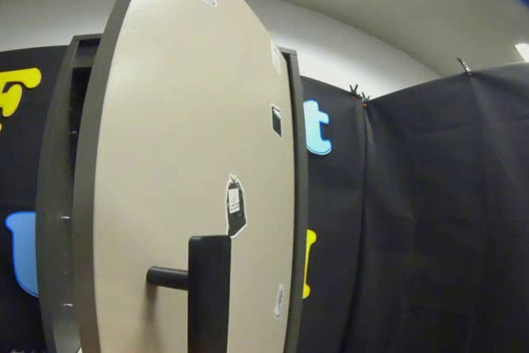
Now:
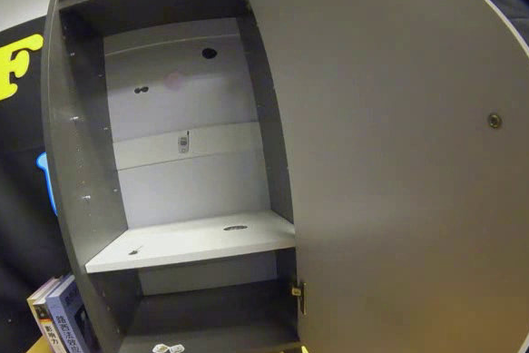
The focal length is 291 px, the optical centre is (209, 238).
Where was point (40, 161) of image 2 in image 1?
[9, 222]
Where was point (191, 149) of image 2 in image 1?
hidden
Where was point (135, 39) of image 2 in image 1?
hidden
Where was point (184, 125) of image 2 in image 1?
hidden
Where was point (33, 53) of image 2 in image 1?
[26, 92]
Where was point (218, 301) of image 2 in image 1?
out of view
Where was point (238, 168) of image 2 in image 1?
hidden
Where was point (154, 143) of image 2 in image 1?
hidden
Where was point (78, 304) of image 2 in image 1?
out of view
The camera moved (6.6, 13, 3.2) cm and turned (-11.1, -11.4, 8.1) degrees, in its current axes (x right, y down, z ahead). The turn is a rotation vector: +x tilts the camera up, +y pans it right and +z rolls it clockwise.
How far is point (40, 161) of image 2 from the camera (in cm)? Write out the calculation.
Match in image 1: (9, 222)
Lens distortion: too large to triangulate
Depth by eye ~ 72.2 cm
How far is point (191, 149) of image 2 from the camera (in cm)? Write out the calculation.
Match in image 1: hidden, so can't triangulate
Depth by eye ~ 58.0 cm
